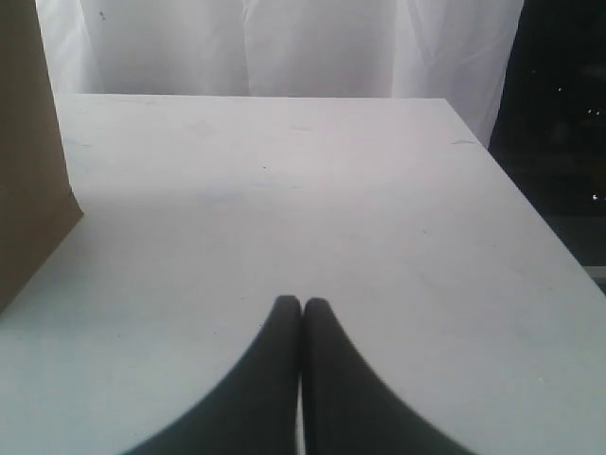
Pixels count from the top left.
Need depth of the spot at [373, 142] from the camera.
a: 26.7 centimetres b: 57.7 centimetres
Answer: b: 57.7 centimetres
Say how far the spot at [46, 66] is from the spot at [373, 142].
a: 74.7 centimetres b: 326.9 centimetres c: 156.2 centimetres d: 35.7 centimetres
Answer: d: 35.7 centimetres
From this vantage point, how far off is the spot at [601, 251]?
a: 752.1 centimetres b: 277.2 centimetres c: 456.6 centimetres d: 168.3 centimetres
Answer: d: 168.3 centimetres
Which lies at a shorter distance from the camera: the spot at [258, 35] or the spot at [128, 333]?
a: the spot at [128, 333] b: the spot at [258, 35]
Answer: a: the spot at [128, 333]
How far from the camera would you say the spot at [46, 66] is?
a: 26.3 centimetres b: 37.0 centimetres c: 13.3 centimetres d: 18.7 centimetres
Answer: b: 37.0 centimetres
